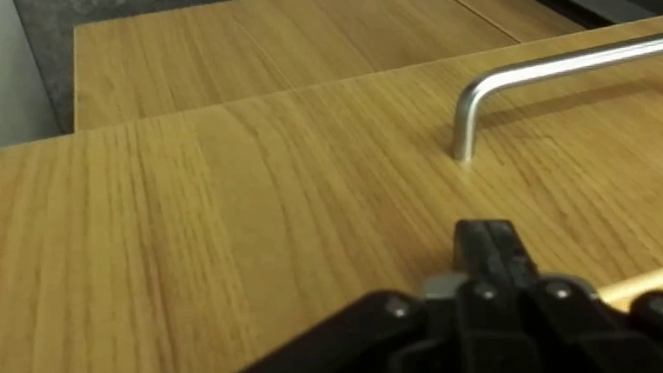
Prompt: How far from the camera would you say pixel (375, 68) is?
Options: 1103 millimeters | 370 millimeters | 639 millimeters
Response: 639 millimeters

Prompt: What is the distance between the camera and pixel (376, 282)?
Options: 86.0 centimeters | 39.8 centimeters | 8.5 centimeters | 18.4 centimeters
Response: 18.4 centimeters

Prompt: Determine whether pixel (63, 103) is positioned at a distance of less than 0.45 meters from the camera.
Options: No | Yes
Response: No

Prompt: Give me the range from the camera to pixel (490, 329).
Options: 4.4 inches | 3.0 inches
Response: 4.4 inches

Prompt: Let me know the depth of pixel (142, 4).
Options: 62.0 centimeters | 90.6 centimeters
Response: 90.6 centimeters

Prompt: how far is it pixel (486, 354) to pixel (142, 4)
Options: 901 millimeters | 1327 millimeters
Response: 901 millimeters

